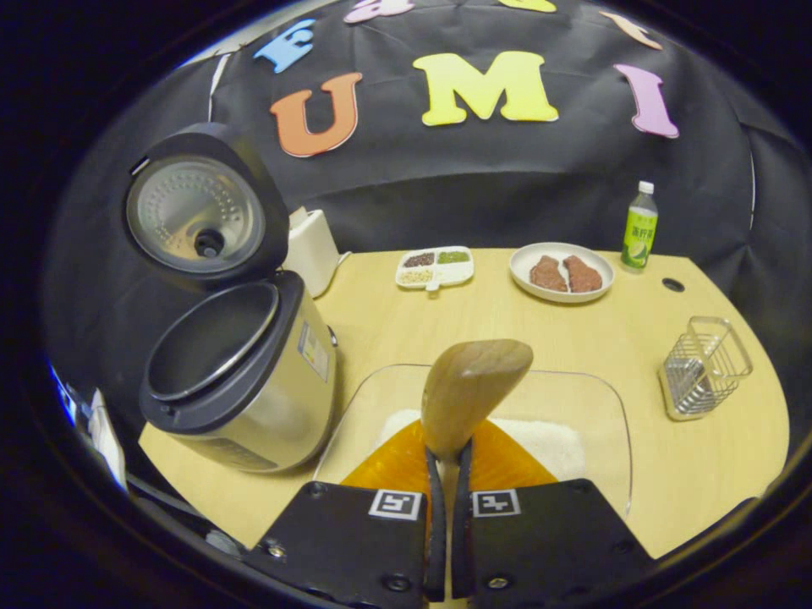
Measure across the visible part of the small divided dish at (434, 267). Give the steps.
Actual size ≈ 16.4 cm
Edges: (396, 273), (474, 265)
Size in the image = sqrt((474 - 396)^2 + (273 - 265)^2) = 78 px
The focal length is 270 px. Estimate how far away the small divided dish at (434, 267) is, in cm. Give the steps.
Distance from the camera = focal length * actual size / size in the image = 270 * 16.4 / 78 = 56.8 cm
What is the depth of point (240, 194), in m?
0.187
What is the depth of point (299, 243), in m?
0.453
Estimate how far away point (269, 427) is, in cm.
15.2
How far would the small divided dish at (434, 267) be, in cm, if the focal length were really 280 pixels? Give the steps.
Distance from the camera = focal length * actual size / size in the image = 280 * 16.4 / 78 = 58.9 cm
